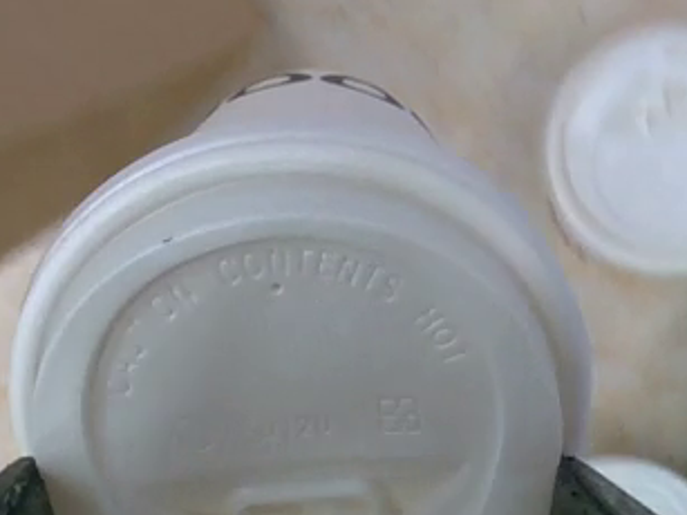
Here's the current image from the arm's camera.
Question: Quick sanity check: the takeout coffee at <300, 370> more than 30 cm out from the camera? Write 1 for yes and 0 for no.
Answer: 0

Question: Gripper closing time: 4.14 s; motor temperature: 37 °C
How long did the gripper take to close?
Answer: 4.14 s

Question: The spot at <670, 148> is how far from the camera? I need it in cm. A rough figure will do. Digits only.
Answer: 35

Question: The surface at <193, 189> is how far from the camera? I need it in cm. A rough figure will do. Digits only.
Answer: 13

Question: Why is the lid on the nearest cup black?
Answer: The lid on the nearest cup is actually white, not black.

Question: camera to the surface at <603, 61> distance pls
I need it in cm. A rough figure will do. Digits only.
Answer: 36

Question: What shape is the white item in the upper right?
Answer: Round, like a disc

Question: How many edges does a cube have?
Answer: A cube has twelve edges.

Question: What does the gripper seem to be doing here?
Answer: It seems to be grasping a lidded paper cup.

